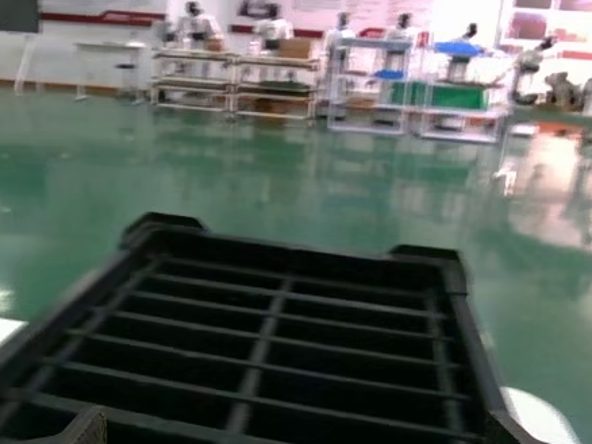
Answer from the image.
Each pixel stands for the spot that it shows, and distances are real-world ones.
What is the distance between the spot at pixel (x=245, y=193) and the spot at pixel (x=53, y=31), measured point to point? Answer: Roughly 445.7 cm in a straight line.
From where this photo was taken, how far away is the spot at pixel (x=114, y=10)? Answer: Its depth is about 637.5 cm.
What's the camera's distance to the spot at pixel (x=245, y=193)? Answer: 376.4 cm from the camera.
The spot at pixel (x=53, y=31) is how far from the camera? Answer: Looks like 647.0 cm.
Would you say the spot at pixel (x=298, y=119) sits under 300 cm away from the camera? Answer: no
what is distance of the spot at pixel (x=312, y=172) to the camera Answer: 446.0 cm or so.
